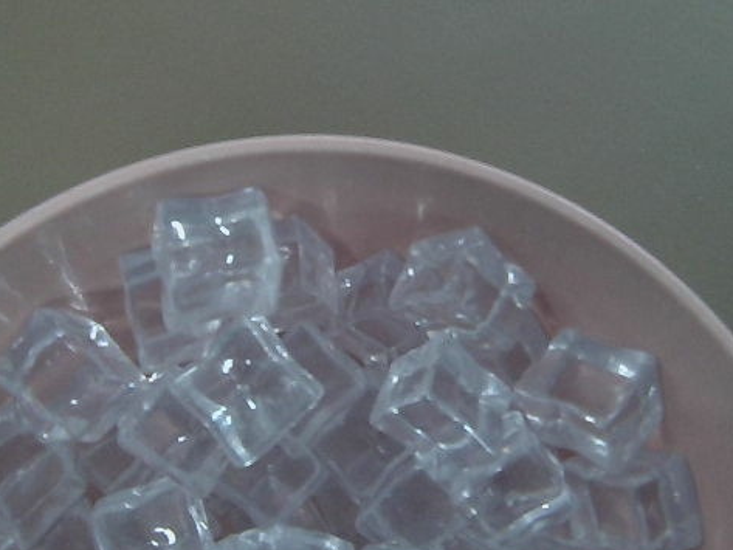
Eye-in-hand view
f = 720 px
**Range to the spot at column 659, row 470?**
0.168 m.

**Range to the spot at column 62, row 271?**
0.148 m.

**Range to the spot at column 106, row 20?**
0.240 m.

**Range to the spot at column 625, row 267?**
0.147 m.

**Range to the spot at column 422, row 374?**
0.166 m.

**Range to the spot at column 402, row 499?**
0.165 m.

